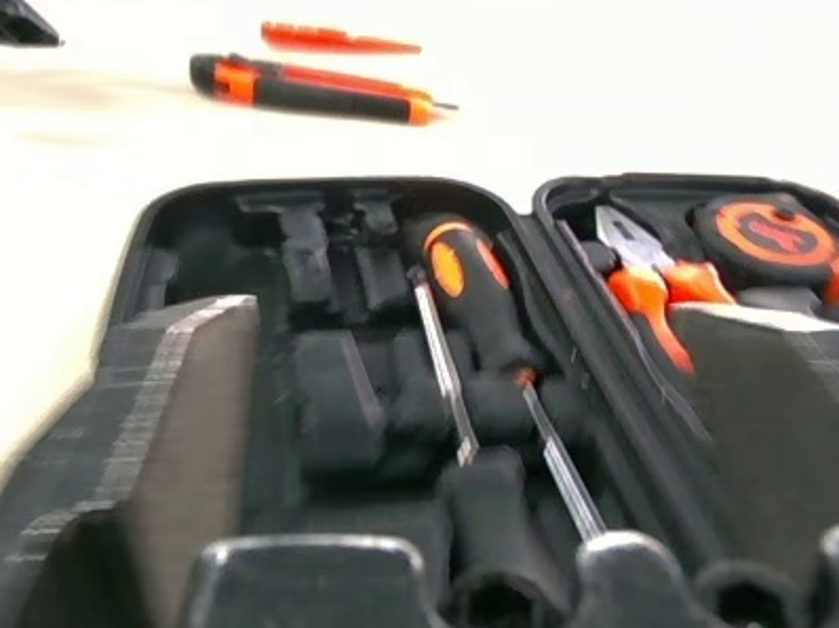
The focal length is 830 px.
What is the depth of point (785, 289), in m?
0.289
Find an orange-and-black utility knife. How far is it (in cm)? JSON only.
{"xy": [235, 79], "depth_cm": 42.8}
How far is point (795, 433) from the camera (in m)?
0.077
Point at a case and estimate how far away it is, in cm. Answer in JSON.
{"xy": [243, 591], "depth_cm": 5.5}
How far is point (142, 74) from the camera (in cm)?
46.5
